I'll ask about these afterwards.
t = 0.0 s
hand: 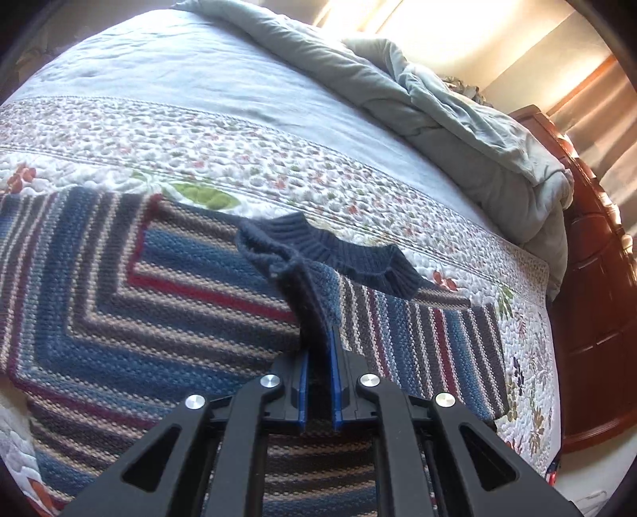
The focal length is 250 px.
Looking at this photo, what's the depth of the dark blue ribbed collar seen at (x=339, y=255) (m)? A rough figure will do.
0.26

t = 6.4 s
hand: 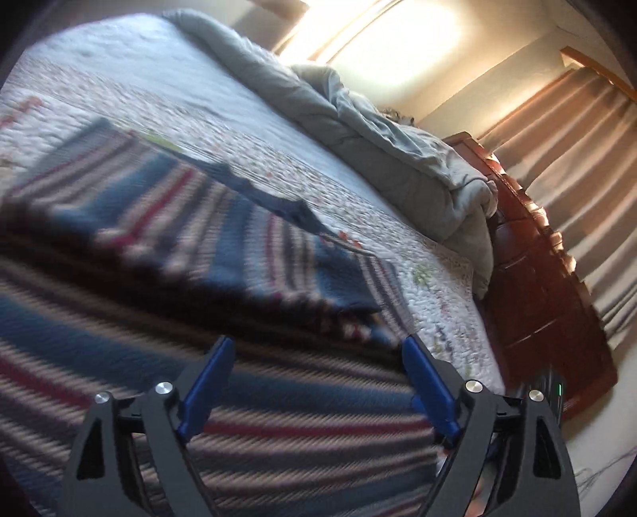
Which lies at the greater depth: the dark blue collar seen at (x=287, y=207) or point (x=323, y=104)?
point (x=323, y=104)

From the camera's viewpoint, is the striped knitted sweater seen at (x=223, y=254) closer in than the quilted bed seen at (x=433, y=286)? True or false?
true

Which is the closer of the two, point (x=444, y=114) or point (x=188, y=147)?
point (x=188, y=147)

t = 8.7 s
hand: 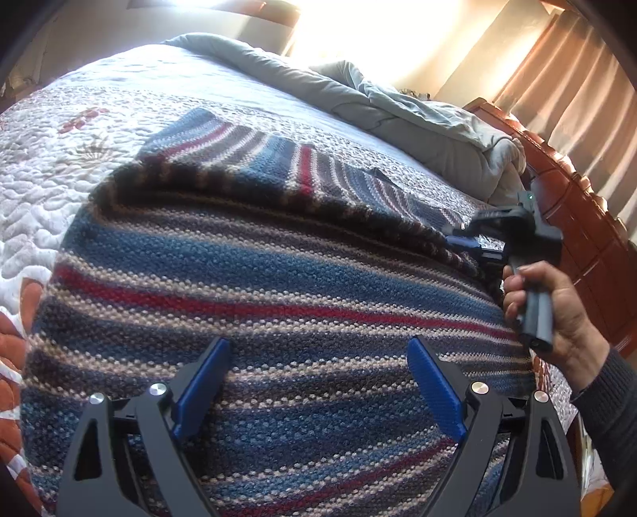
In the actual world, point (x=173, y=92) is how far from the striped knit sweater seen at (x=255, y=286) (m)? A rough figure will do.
0.54

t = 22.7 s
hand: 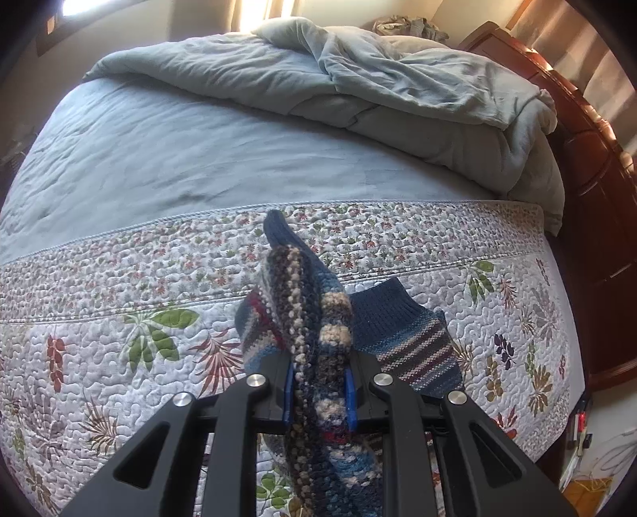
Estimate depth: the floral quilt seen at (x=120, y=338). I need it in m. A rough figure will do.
0.27

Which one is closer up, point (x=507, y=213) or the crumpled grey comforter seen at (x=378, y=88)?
crumpled grey comforter seen at (x=378, y=88)

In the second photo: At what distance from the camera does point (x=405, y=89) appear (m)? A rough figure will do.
1.47

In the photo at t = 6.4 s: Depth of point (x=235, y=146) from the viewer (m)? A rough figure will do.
0.37

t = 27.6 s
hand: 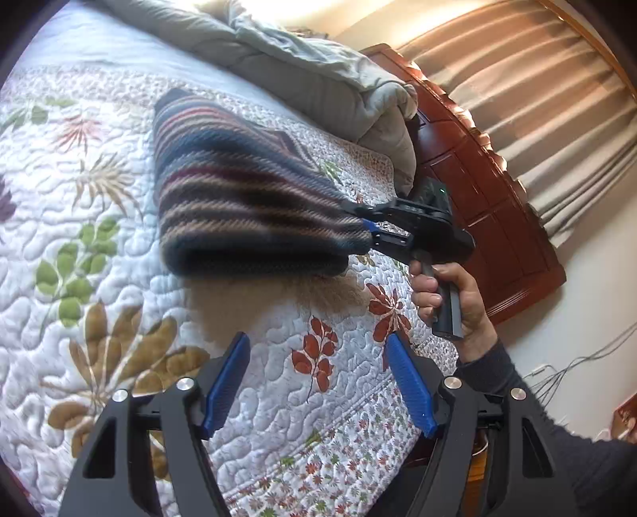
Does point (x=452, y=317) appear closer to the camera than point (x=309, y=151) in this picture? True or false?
true

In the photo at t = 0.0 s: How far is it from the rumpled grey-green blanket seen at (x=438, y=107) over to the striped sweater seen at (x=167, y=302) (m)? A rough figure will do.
0.69

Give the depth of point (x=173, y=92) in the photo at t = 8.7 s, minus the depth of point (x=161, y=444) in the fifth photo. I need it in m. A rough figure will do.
0.25

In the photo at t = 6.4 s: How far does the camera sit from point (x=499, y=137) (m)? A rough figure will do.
1.05

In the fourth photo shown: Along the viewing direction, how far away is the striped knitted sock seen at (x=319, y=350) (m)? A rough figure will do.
0.10

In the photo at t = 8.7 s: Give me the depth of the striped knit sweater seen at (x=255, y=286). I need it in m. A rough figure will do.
0.14

